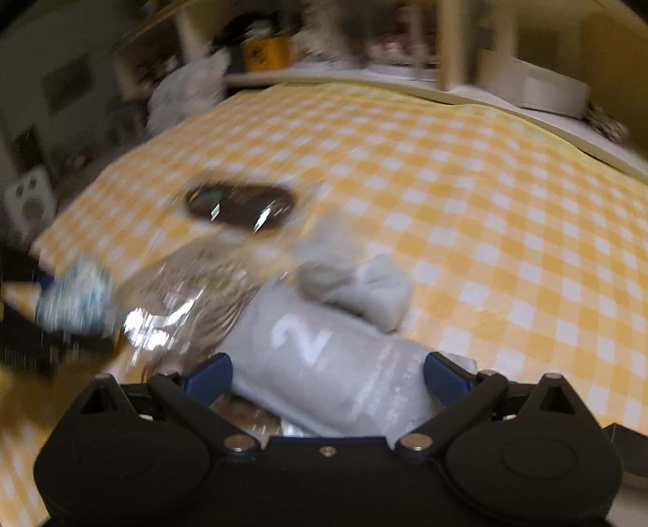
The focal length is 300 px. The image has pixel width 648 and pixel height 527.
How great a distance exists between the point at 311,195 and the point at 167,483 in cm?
26.0

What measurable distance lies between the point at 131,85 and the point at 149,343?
1471mm

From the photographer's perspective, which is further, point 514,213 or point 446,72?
point 446,72

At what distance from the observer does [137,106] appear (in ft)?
3.338

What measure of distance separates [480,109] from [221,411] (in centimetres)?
46.6

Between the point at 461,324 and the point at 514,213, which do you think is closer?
the point at 461,324

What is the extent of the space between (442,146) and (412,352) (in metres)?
0.269

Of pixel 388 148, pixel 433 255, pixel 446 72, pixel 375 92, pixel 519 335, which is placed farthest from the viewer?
pixel 375 92

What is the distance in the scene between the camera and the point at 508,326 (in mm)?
178

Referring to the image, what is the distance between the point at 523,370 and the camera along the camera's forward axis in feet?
0.519

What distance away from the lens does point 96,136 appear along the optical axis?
1238mm

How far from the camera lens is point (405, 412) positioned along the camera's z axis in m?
0.119

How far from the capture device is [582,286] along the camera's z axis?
0.595 feet

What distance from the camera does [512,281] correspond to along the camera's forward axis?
0.645 feet

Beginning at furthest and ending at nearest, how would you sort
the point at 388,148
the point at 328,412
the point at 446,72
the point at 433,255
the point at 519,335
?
the point at 446,72 → the point at 388,148 → the point at 433,255 → the point at 519,335 → the point at 328,412

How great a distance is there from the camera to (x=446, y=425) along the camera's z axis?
61 millimetres

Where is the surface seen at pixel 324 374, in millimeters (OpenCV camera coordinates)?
(-3, 41, 129)

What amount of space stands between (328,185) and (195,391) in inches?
9.11

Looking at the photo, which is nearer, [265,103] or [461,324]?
[461,324]

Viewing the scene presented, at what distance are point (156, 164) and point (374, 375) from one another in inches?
15.94

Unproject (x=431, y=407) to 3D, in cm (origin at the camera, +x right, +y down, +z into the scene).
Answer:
(4.5, 5.5, 11.9)

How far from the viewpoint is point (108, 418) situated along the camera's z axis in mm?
52

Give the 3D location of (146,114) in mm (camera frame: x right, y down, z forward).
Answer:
(-860, -781, 1051)
